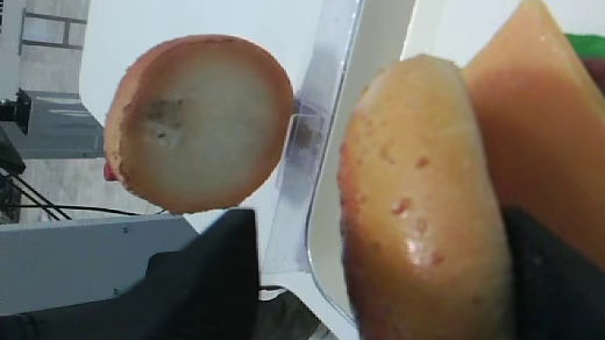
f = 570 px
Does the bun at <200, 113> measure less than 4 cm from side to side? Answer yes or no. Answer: No.
